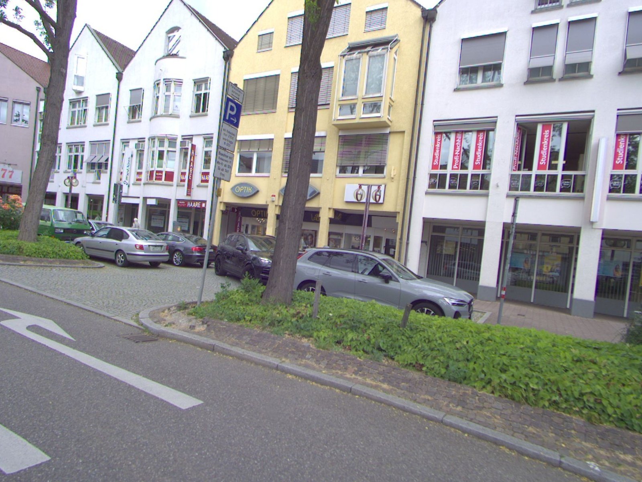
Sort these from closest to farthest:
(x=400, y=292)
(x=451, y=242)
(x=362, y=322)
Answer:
(x=362, y=322) → (x=400, y=292) → (x=451, y=242)

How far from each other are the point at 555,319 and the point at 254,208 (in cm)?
1702

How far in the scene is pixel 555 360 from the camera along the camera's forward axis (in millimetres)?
4642

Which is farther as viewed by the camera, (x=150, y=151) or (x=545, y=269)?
(x=150, y=151)

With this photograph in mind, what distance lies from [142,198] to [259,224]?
8.34m

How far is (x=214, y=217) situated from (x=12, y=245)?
12.0m

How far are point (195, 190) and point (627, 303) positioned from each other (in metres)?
21.9

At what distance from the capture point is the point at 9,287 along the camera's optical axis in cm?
794

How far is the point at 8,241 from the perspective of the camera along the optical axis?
1147cm

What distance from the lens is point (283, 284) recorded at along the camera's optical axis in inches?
285

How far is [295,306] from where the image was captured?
7.12 meters

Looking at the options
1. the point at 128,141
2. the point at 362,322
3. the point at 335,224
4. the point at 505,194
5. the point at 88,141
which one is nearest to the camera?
the point at 362,322

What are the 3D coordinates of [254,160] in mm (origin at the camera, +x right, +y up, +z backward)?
(-3729, 4306, -22048)

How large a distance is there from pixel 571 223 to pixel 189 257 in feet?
48.4

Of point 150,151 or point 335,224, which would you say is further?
point 150,151

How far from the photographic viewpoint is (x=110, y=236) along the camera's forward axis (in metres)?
14.8

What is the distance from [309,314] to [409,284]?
3.52 m

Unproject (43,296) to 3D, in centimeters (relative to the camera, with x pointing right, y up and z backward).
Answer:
(-539, -103, -742)

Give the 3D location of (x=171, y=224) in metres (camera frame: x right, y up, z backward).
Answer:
(-9.46, 1.03, -24.76)

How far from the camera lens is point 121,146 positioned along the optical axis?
27.9 metres

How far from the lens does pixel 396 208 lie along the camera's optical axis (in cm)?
1800

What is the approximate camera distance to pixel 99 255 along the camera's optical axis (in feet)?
48.9

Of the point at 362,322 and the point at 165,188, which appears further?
the point at 165,188
